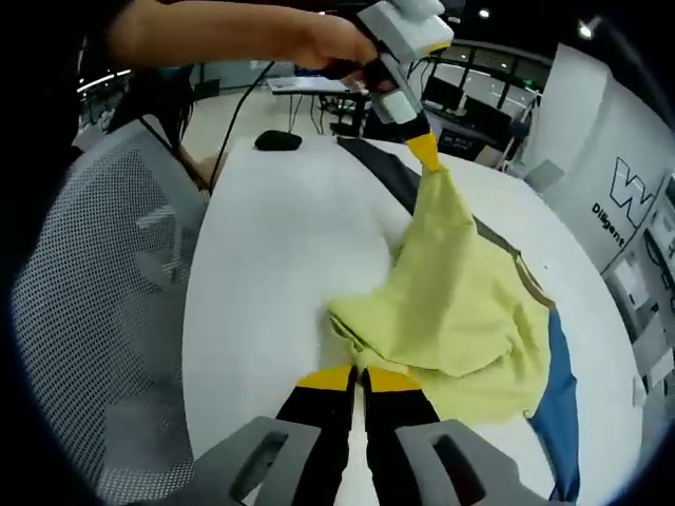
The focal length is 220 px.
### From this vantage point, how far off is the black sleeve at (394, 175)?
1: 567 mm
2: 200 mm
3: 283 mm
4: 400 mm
4

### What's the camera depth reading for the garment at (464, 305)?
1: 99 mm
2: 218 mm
2

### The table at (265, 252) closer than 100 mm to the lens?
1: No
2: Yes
1

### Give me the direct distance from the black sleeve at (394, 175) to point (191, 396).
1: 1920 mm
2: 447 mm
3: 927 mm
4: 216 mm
2

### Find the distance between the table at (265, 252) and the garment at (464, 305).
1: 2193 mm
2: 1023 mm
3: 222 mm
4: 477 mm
3

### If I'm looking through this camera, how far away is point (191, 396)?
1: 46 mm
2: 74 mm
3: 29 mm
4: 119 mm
4

